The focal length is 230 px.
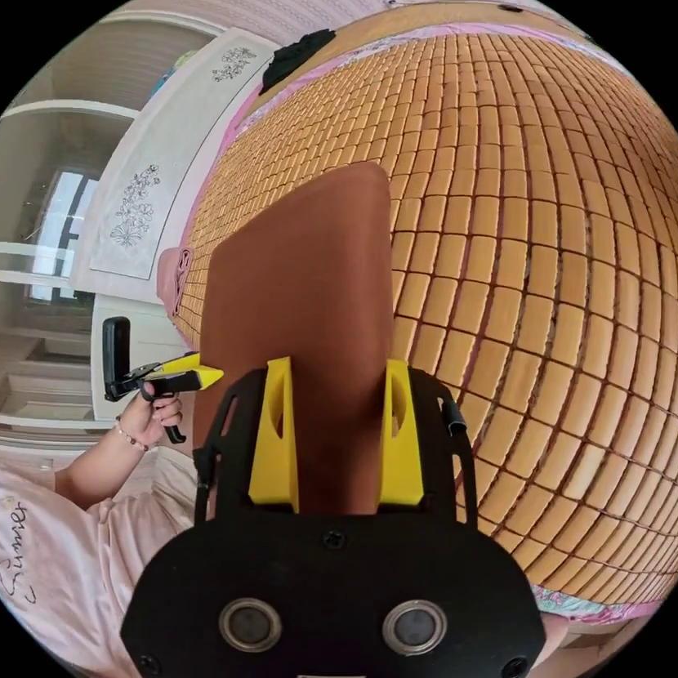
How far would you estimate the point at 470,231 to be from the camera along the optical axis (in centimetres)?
17.5

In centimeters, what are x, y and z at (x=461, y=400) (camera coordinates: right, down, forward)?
(10.0, 4.8, 16.7)

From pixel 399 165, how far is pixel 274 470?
0.315 metres

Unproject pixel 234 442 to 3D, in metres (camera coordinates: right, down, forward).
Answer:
(-0.037, 0.036, 0.070)

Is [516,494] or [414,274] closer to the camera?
[516,494]

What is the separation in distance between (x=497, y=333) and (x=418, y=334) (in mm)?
69

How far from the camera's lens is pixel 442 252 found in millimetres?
192

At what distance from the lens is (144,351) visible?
119.3 centimetres

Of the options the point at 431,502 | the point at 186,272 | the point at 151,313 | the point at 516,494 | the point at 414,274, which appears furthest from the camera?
the point at 151,313

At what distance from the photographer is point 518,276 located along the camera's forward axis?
5.98 inches

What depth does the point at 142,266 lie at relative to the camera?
3.059 ft

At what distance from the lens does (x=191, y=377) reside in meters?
0.209

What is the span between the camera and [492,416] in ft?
0.490

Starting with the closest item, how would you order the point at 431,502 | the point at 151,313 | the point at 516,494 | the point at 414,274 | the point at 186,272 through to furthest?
the point at 431,502 < the point at 516,494 < the point at 414,274 < the point at 186,272 < the point at 151,313

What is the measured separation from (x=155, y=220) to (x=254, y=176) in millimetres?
876

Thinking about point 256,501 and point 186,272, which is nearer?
point 256,501

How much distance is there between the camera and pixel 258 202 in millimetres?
426

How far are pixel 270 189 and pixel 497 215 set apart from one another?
0.420 m

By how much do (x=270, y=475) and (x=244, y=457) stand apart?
0.039 ft

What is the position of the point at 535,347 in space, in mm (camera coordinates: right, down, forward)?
(150, 3, 138)

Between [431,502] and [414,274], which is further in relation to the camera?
[414,274]

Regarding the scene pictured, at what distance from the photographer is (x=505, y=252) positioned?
0.158 metres

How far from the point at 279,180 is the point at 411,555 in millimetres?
529
